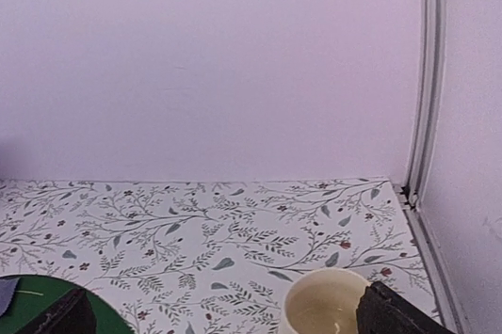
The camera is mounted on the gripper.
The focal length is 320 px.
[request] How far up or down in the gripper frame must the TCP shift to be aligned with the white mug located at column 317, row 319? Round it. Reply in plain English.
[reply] Relative to where the jaws point in the wrist view, the white mug located at column 317, row 319 is 22 centimeters down.
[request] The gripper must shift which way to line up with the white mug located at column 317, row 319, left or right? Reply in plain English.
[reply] The side of the gripper that the white mug located at column 317, row 319 is on is the right.
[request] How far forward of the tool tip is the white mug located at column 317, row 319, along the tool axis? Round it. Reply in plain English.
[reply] Along the tool axis, the white mug located at column 317, row 319 sits beyond the tool tip by 13 centimeters.
